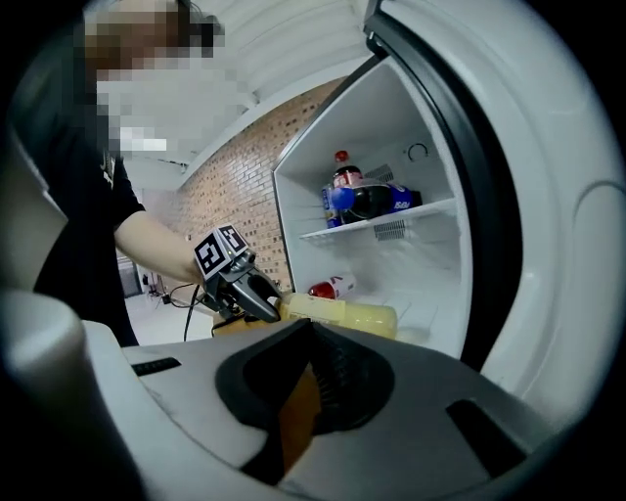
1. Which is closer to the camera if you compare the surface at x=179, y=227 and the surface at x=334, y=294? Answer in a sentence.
The surface at x=334, y=294 is the nearer one.
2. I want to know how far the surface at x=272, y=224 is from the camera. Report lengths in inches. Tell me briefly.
Roughly 56.6 in.
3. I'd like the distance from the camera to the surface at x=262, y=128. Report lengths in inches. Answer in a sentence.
Its depth is about 50.1 in.
